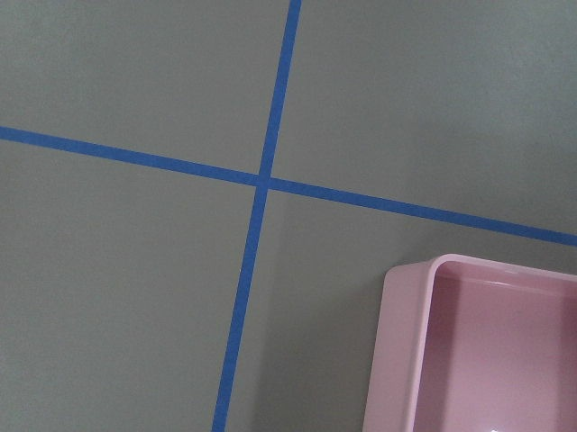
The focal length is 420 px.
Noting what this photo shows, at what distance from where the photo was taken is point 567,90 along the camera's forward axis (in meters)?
0.387

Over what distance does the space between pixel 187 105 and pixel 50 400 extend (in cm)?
25.1

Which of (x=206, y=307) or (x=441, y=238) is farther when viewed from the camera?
(x=441, y=238)

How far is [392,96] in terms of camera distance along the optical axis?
0.367 metres

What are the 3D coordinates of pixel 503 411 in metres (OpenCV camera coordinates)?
(0.180, 0.163, 0.351)

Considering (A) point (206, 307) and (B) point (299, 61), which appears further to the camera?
(B) point (299, 61)

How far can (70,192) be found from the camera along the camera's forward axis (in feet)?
1.080

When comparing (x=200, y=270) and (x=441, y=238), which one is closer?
(x=200, y=270)

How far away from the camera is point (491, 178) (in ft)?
1.217

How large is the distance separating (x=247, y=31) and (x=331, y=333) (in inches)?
10.36

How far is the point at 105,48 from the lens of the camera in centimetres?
34.2

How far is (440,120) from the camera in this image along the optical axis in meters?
0.370

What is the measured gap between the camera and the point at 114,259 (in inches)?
12.93

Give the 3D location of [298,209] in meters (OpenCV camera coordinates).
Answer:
(0.008, -0.008, 0.349)

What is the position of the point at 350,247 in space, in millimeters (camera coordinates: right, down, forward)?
(51, 25, 351)

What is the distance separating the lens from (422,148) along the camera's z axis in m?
0.366

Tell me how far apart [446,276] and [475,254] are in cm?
3.5

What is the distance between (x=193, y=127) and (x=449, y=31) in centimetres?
24.5

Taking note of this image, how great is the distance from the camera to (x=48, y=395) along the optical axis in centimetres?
31.4

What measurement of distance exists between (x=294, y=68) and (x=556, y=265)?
289 mm

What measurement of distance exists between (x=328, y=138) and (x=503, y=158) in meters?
0.159
